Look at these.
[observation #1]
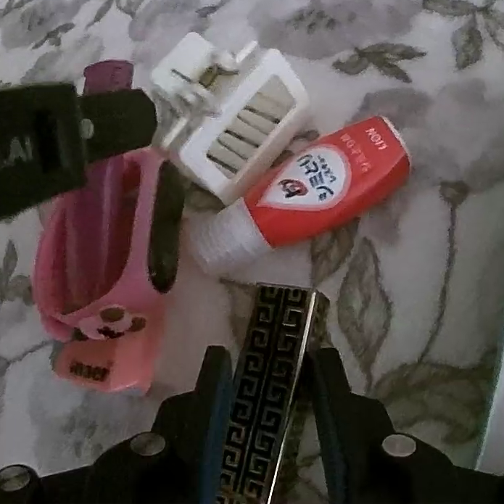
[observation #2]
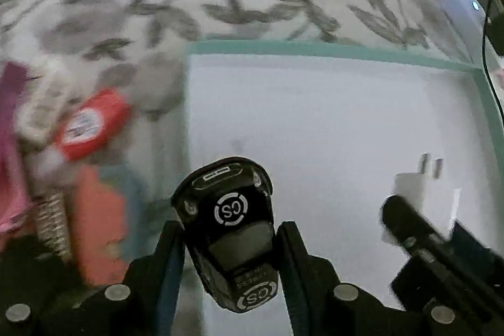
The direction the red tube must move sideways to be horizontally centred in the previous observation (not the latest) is left.
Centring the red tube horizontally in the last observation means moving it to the right.
